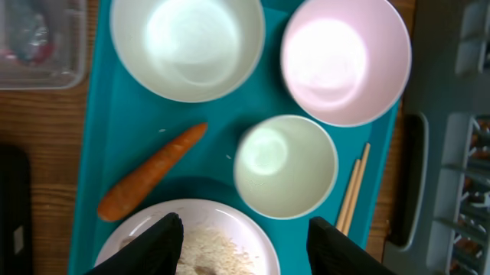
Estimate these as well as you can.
What's the approach-axis offset to the carrot @ (128, 193) from the fingertips? -> 10.8cm
Horizontal alignment with the carrot @ (128, 193) requires moving which way, left or right? -> Left
